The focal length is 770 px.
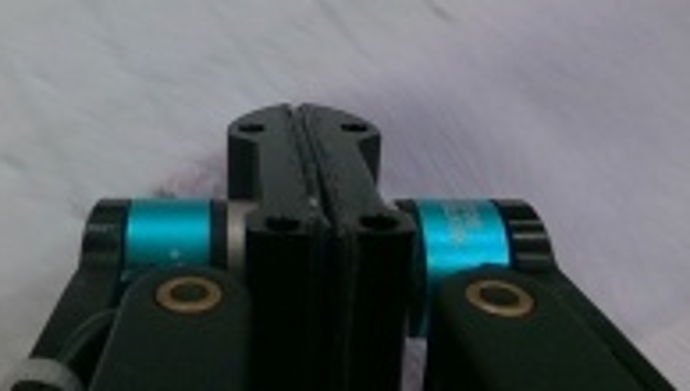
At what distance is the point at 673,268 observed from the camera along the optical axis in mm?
139

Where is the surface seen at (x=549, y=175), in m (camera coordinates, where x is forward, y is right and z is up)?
(0.143, 0.035, 0.004)

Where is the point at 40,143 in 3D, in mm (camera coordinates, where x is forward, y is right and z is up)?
(123, -51, 8)

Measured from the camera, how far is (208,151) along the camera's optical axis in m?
0.130

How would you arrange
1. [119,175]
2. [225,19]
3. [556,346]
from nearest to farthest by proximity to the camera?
[556,346] → [119,175] → [225,19]

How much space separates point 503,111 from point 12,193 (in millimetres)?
88

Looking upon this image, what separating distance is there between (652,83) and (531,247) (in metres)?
0.086

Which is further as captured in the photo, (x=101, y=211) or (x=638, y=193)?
(x=638, y=193)

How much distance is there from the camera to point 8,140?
12.1 cm

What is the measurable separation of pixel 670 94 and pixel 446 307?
0.103 meters

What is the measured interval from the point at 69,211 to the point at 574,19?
0.351 feet

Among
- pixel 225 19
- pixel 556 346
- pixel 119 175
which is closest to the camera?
pixel 556 346

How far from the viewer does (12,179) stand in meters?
0.118

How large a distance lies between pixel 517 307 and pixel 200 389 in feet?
0.102

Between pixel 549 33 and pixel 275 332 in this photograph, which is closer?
pixel 275 332

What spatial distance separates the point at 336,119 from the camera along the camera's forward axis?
0.350 ft

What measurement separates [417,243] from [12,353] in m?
0.061

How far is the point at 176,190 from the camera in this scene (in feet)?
0.408

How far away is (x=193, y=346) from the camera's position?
6.5 centimetres

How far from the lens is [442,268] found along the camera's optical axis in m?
0.085

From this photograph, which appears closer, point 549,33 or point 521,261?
point 521,261

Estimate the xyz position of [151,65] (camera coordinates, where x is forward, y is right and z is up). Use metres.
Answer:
(0.135, -0.035, 0.023)

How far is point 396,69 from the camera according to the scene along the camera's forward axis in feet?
0.482
